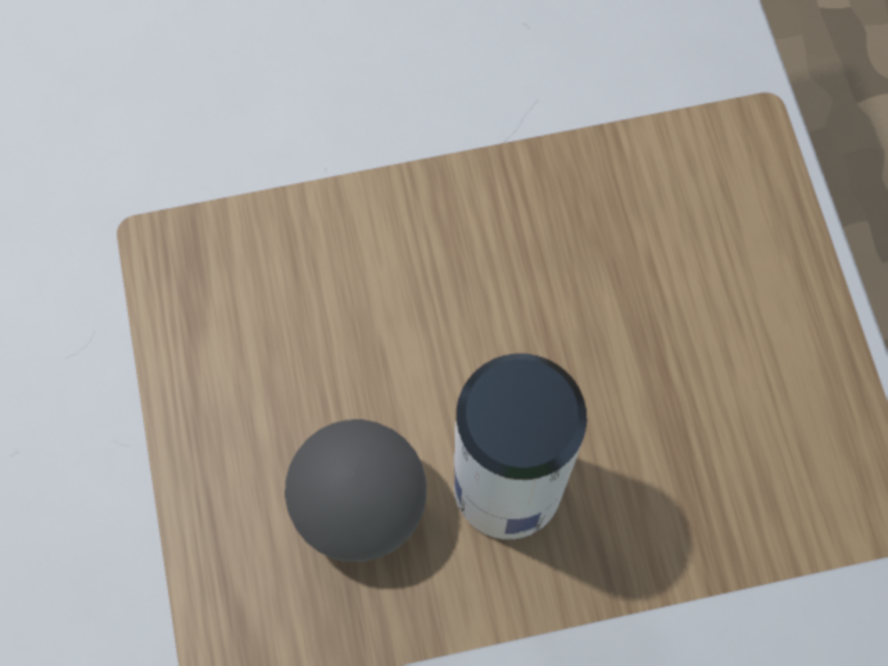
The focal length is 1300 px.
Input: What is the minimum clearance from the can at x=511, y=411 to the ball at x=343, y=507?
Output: 0.013 metres
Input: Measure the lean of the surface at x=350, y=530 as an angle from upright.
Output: 43°
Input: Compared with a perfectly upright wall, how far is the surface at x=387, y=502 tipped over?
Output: 52°
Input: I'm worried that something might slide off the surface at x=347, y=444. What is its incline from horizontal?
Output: 26°
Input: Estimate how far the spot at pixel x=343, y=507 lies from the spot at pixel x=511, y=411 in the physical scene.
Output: 0.104 metres
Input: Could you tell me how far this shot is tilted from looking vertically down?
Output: 20°
